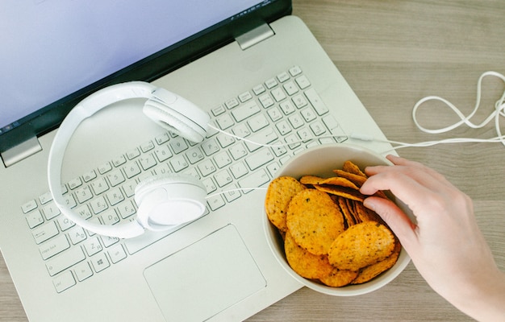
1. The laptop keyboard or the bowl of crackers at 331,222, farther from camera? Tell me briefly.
That would be the laptop keyboard.
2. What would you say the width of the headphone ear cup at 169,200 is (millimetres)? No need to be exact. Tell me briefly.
Probably around 65 millimeters.
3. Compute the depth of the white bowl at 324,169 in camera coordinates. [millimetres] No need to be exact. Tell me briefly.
I'd estimate 662 millimeters.
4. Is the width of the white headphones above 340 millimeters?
nope
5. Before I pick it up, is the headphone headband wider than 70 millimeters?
yep
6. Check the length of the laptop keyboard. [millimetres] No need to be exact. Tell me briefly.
It measures roughly 330 millimeters.
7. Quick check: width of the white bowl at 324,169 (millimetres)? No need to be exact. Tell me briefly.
My estimate is 138 millimeters.
